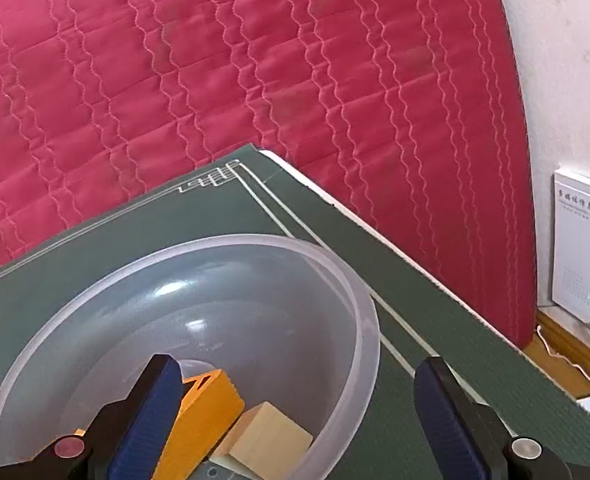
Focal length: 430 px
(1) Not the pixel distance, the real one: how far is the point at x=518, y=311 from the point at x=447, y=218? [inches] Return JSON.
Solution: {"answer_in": 14.3}
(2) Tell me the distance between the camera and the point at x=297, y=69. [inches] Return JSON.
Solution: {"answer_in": 21.6}
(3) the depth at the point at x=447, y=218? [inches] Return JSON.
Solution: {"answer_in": 27.5}
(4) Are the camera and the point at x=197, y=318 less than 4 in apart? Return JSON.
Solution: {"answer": false}
